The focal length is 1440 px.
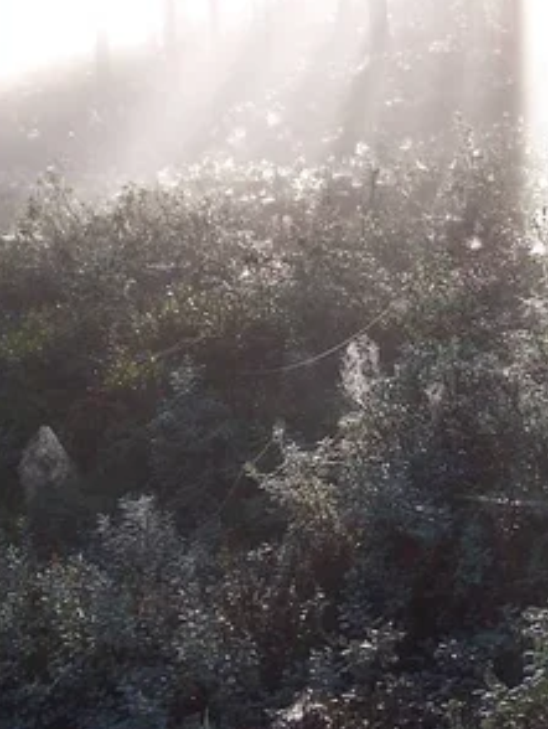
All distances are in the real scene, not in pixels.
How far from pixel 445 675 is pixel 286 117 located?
79.1 feet

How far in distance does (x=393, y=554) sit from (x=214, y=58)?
1256 inches

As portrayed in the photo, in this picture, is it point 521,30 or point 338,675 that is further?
point 521,30

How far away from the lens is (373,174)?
1331 cm

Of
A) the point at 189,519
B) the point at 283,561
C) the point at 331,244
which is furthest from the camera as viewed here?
the point at 331,244

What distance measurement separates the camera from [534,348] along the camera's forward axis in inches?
348

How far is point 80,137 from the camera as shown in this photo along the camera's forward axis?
1292 inches

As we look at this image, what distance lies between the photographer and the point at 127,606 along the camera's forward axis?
22.1 ft

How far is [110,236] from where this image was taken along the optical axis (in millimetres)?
12715

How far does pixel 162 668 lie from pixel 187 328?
14.2ft

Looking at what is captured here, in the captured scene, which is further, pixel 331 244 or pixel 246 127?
pixel 246 127

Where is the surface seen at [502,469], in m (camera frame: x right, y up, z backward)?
(1.19, -0.55, -7.49)

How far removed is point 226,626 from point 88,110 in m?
29.2

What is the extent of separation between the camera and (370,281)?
10735mm

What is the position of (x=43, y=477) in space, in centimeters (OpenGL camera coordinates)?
(-148, -72, -932)

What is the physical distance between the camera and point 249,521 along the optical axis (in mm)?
8390

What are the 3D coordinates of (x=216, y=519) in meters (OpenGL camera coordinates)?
(-0.33, -0.90, -8.43)

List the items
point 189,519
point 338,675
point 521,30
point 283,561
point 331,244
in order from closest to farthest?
point 338,675 < point 283,561 < point 189,519 < point 331,244 < point 521,30

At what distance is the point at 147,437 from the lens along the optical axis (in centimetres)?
954

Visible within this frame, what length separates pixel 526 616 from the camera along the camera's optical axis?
5.64 m

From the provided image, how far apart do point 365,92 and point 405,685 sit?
22135mm

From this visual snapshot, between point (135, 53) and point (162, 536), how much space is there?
33698mm

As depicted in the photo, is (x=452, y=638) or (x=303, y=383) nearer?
(x=452, y=638)
